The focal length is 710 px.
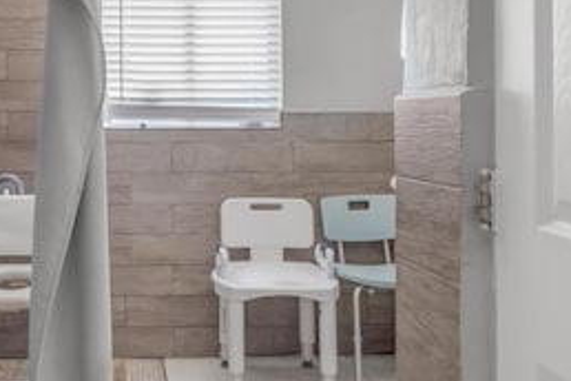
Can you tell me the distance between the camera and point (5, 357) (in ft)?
10.9

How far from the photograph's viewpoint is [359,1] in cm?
368

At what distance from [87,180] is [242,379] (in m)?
1.54

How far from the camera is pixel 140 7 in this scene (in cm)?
342

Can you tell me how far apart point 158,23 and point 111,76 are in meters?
0.36

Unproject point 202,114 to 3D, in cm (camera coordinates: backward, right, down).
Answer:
(-355, -42, -39)

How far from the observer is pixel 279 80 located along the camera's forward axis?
362 cm

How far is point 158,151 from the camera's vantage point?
11.3 feet

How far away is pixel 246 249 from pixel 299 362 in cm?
59

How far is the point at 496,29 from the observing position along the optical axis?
119 cm

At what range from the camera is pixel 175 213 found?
3488mm

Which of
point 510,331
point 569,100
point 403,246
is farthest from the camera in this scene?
point 403,246

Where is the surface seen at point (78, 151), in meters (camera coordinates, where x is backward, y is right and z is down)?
(-1.85, -0.55, -0.10)

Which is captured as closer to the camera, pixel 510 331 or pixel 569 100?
pixel 569 100

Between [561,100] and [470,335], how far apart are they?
0.42 metres

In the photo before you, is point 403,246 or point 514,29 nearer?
point 514,29

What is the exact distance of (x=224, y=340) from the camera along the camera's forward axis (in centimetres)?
337

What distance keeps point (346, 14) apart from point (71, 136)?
85.2 inches

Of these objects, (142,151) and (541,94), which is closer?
(541,94)

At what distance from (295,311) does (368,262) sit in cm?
44

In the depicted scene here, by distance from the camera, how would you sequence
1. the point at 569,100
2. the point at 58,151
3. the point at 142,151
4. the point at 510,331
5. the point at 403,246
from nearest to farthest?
the point at 569,100 < the point at 510,331 < the point at 403,246 < the point at 58,151 < the point at 142,151

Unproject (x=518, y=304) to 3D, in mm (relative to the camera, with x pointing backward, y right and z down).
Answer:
(-1159, 326, 159)

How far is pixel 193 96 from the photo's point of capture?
3.52 m
